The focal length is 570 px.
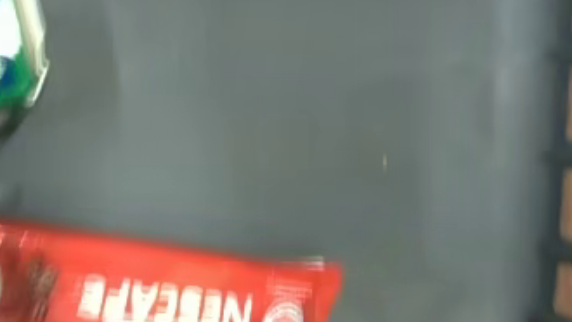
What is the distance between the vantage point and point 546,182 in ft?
0.694

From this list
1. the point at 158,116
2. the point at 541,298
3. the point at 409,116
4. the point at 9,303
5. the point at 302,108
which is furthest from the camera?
the point at 541,298

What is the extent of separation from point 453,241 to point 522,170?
0.037 m

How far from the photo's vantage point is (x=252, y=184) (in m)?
0.157

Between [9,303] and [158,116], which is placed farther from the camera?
[158,116]

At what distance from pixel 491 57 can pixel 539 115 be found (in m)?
0.029

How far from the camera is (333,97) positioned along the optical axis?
0.168 meters

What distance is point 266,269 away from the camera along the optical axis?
0.505 feet

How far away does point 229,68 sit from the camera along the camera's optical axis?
149 mm

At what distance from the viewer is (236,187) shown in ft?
0.508

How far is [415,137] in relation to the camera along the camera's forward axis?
0.613 ft

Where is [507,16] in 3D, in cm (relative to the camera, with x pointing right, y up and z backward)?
(7.2, 4.8, -19.6)

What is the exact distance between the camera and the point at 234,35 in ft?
0.487

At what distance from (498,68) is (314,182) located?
0.080 m

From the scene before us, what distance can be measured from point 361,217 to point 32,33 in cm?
11.6

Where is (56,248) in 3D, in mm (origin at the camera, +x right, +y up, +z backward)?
(-53, -20, -124)

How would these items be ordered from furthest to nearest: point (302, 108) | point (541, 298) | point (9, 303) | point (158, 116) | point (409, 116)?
1. point (541, 298)
2. point (409, 116)
3. point (302, 108)
4. point (158, 116)
5. point (9, 303)

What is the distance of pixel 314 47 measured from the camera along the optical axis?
0.530ft

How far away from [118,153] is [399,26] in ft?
0.307

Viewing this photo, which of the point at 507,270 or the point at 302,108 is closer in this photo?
the point at 302,108

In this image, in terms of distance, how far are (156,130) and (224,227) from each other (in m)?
0.034

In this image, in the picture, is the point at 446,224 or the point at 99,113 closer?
the point at 99,113

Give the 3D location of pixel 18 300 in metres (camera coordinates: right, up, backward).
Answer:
(-0.061, -0.032, -0.120)
